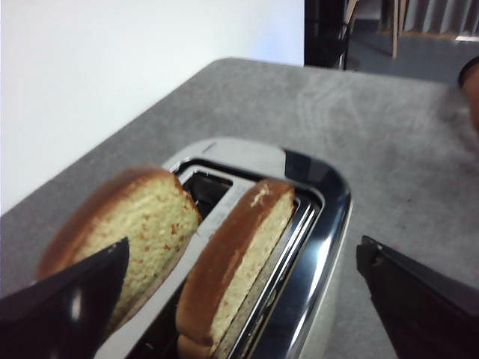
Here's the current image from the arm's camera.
1. How far away along the pointing direction is the bread located at (x=228, y=265) from the gripper fingertips?
1.5 cm
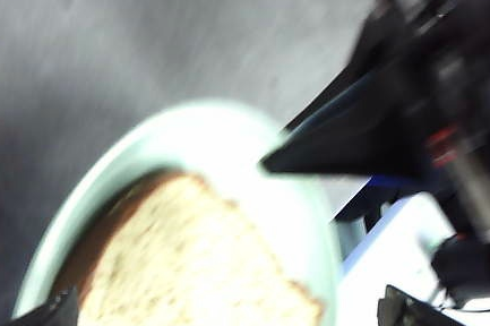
2. How far away along the pointing direction is the mint-green plate located at (x=213, y=137) from the gripper fingertips?
9.8 cm
